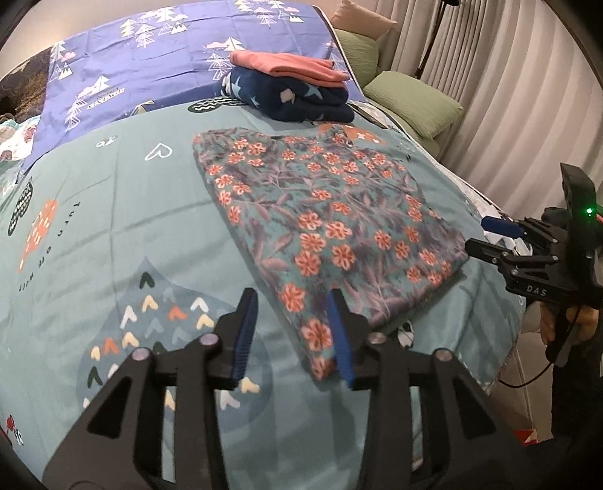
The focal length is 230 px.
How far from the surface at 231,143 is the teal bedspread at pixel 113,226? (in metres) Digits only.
0.177
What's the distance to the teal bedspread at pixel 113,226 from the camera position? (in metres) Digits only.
0.188
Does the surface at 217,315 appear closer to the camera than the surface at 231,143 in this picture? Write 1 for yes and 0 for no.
1
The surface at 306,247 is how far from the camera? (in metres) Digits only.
0.168
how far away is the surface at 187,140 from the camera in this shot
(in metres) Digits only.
0.305
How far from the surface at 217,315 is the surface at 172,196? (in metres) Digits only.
0.143
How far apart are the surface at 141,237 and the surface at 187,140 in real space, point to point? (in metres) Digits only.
0.191
